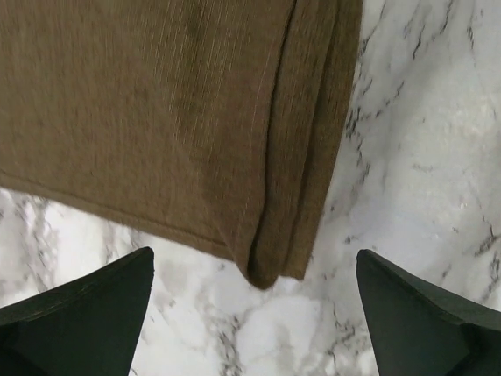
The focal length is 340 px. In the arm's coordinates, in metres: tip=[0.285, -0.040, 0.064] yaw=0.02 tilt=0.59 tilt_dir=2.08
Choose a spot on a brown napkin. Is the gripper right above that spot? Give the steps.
Brown napkin: pixel (182, 120)
Where the gripper would land: (278, 225)
Offset right in the picture ~ -0.053 m
Offset up in the picture ~ 0.053 m
Picture right, in the arm's axes = (cos(yaw), sin(yaw)) = (cos(0.02), sin(0.02)) = (1.000, 0.020)
Picture up, in the arm's axes = (-sin(yaw), cos(yaw)) = (-0.020, 1.000)
Move = offset right * picture right + offset up * picture up = -0.053 * (1.000, 0.020) + 0.053 * (-0.020, 1.000) = (-0.054, 0.052) m
Target = tip + move = (0.285, -0.040) + (-0.054, 0.052) = (0.231, 0.012) m
Length of the move = sqrt((-0.054)**2 + 0.052**2) = 0.075 m
Lined up (within 0.02 m)? 0.075 >= 0.02, so no
